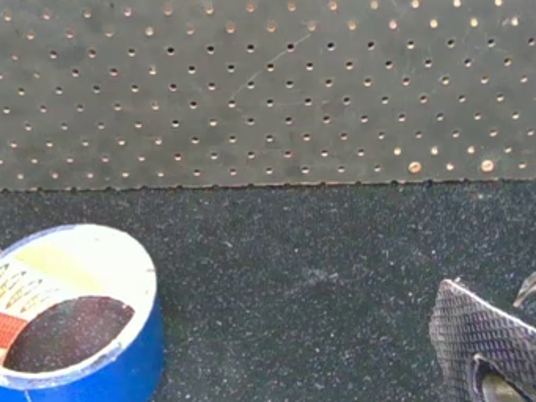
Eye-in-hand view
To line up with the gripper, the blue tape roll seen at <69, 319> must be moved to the right in this image.
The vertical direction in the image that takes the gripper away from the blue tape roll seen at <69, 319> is up.
